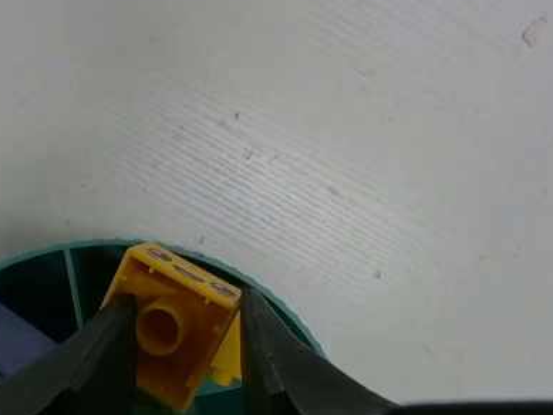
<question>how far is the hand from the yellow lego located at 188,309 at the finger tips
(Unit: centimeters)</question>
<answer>0.3 centimeters</answer>
